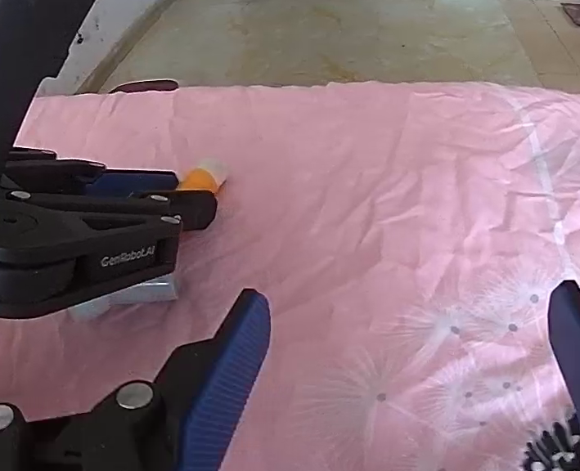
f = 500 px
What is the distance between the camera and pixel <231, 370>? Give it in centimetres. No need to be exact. Measured from the camera, pixel <231, 370> is 10 centimetres away.
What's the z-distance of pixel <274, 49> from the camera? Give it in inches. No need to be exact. Looking through the camera, pixel <274, 49> is about 78 inches away.
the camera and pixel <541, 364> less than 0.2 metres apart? Yes.
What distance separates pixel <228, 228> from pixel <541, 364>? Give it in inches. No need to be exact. The segment joining pixel <228, 228> and pixel <541, 364> has a length of 6 inches.
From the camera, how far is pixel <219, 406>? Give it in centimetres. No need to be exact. The distance from the camera to pixel <219, 406> is 9 centimetres.
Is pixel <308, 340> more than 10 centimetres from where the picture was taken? Yes.
